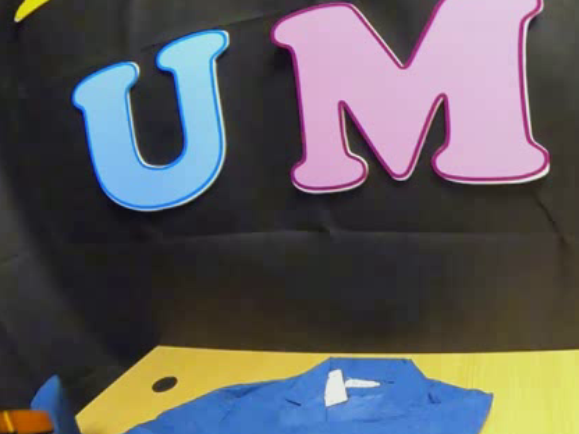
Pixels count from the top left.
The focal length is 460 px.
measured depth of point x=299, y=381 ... 0.67m
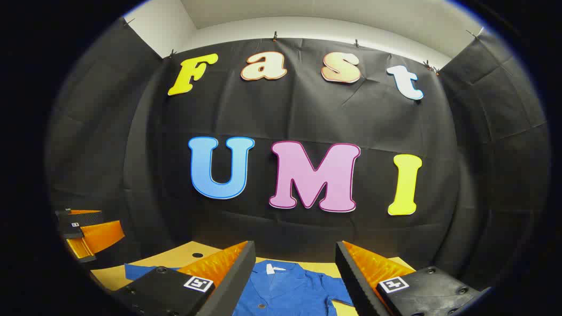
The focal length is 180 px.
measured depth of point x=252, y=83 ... 0.76m
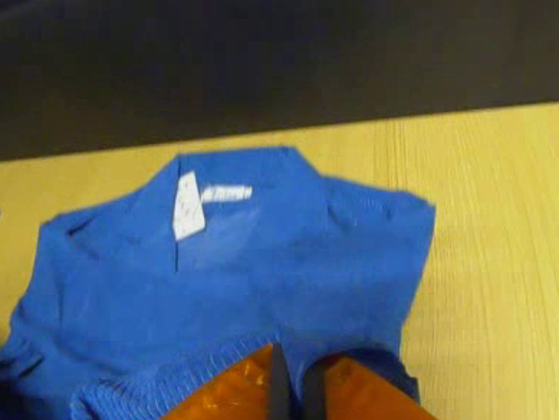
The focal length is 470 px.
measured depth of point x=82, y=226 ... 0.49m
